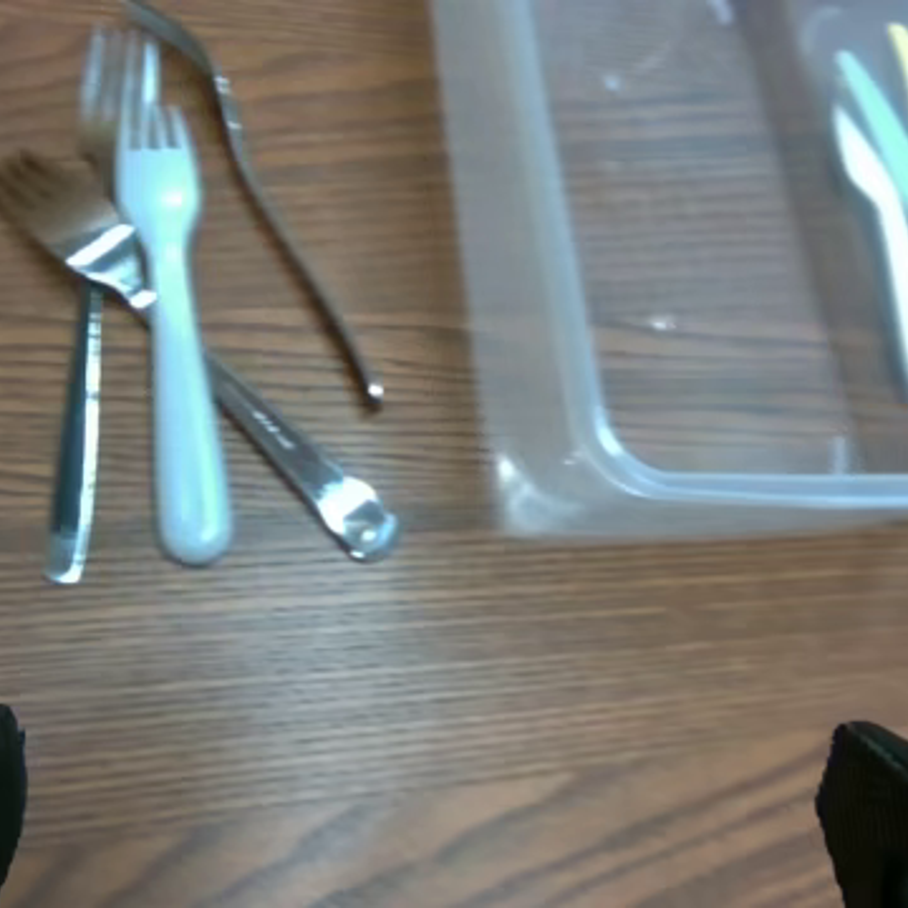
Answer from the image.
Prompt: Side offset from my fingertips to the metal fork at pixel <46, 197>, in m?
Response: Left: 0.124 m

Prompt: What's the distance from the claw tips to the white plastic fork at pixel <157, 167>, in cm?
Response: 23.3 cm

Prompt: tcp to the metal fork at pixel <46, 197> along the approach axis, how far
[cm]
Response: 20.6 cm

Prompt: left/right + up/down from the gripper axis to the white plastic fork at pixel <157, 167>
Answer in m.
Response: Left: 0.088 m, then up: 0.039 m

